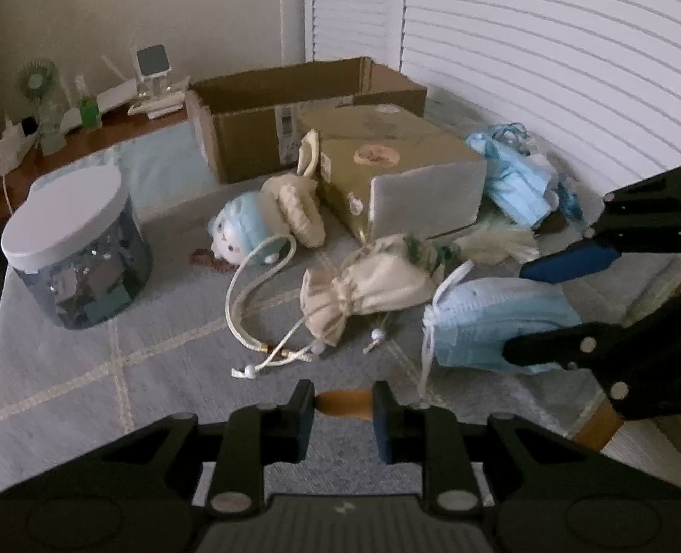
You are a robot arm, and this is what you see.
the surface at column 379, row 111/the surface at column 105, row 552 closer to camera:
surface at column 105, row 552
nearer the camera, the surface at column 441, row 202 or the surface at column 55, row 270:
surface at column 55, row 270
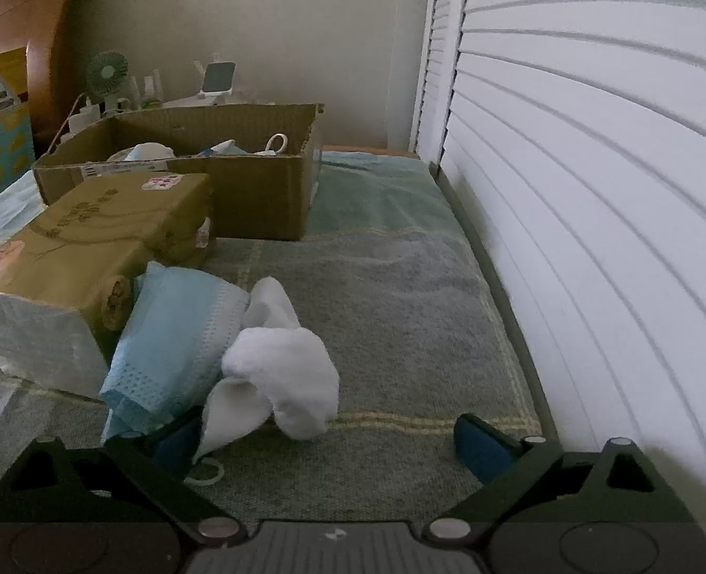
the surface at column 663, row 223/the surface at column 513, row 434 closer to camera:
surface at column 663, row 223
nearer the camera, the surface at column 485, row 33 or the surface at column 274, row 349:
surface at column 274, row 349
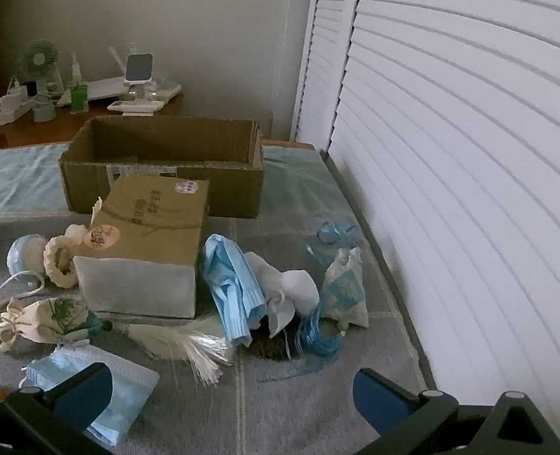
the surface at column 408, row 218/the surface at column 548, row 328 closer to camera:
surface at column 548, row 328
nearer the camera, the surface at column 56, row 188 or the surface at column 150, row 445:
surface at column 150, row 445
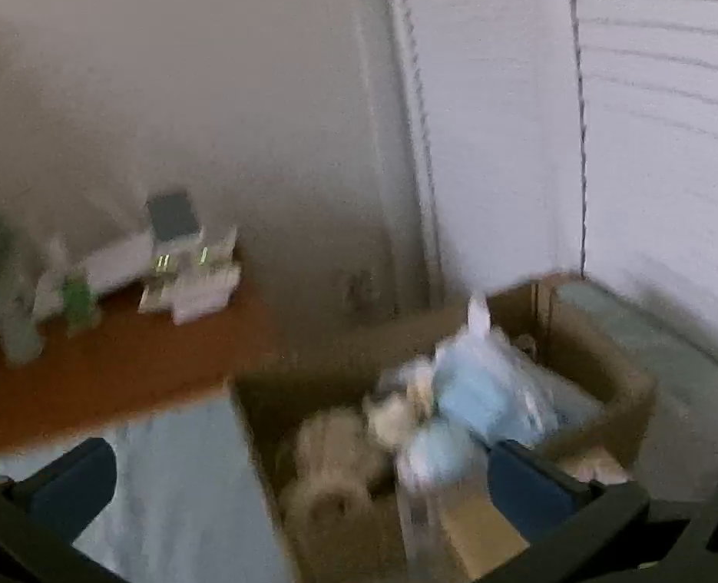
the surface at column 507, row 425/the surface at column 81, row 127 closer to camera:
surface at column 507, row 425
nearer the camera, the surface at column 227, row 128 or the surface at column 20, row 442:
surface at column 20, row 442
